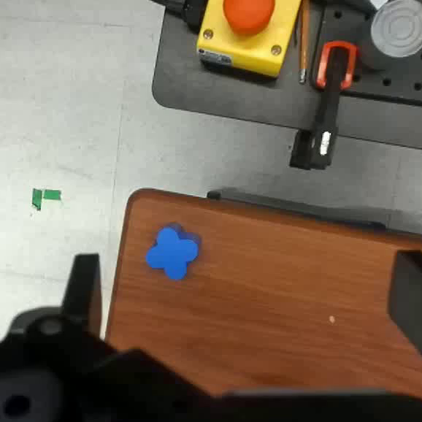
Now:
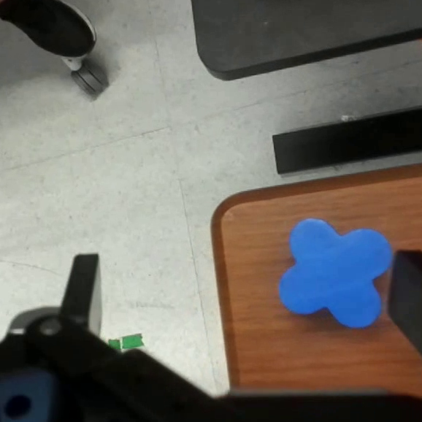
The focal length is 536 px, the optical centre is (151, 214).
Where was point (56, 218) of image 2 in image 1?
[11, 75]
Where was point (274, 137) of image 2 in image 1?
hidden
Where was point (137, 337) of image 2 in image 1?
[57, 193]
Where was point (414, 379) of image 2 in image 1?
[198, 301]
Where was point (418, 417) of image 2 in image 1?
on the gripper
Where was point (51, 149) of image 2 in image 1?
[20, 9]
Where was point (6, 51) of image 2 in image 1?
out of view
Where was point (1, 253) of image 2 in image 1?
out of view
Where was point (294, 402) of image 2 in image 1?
on the gripper
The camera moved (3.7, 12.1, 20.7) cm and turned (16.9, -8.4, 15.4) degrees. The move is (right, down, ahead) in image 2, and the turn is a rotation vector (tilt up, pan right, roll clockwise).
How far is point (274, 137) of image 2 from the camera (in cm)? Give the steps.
In image 1: hidden, so can't triangulate
Depth ≈ 99.5 cm
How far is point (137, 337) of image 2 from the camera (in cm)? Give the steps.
In image 1: (57, 193)
Lens distortion: small
Without the rotation = (57, 193) rotated by (-16.9, 8.4, -15.4) degrees = (154, 368)
Shift in y = 368 − 337 = 31 px
Pixels from centre = 368 − 214 = 154 px
Depth = (focal length × move down − pixels from centre × move ahead) / shift = (536 × 12.1 − 154 × 20.7) / 31 = (6485.6 − 3187.8) / 31 = 3297.8 / 31 = 106.4 cm
